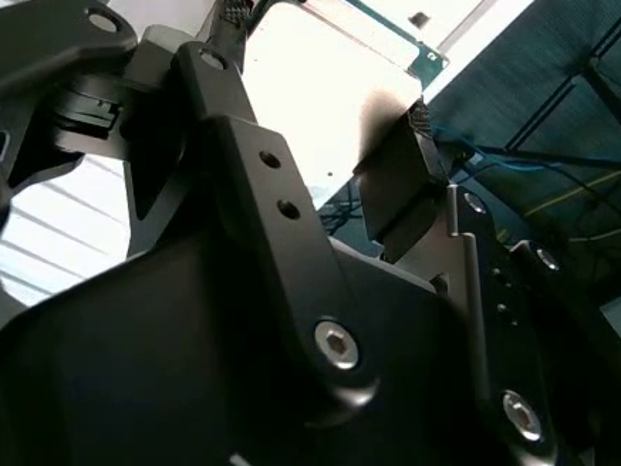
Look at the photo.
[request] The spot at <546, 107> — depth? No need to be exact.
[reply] 1.4 metres.
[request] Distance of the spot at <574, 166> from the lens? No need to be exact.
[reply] 1.5 metres.
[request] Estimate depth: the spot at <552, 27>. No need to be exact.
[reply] 1.3 metres.
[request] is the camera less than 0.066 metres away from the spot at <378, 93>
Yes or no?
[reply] No.
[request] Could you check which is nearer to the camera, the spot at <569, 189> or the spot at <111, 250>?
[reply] The spot at <111, 250>.
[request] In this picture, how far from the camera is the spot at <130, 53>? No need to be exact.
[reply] 0.1 metres.
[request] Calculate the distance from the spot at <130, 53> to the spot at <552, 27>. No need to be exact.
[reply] 1.4 metres.
